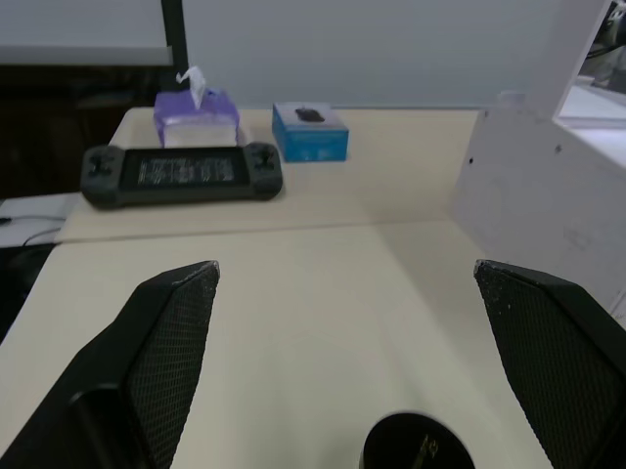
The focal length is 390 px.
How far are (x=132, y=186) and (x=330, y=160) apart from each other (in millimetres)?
241

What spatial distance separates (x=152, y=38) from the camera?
0.704 meters

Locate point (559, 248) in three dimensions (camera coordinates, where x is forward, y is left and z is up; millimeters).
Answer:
(272, -179, -11)

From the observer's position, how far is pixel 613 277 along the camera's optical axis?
23.5 cm

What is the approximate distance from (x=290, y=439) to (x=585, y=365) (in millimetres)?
174

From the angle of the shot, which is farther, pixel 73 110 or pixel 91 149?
pixel 73 110

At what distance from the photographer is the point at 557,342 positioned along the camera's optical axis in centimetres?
6.9

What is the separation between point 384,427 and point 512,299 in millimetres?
132

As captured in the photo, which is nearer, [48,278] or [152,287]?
[152,287]

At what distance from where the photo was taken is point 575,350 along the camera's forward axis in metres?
0.065

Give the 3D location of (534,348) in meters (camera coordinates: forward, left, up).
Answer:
(0.076, -0.045, -0.023)

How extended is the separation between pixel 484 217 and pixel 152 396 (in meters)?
0.349

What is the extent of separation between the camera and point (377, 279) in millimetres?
318

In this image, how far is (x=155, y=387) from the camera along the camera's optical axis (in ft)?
0.207

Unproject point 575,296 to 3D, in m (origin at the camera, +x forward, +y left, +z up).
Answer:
(0.072, -0.050, -0.012)

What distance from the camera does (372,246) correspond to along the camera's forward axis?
0.358 meters

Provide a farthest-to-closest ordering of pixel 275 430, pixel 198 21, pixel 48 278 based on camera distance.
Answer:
pixel 198 21
pixel 48 278
pixel 275 430

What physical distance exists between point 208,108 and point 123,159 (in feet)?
0.434

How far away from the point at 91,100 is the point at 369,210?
661 millimetres

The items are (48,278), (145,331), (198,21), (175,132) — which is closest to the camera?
(145,331)

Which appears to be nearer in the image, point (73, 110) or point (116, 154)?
point (116, 154)

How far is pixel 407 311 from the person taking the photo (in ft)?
0.945

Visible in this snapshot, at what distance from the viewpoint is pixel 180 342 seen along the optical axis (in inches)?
2.91
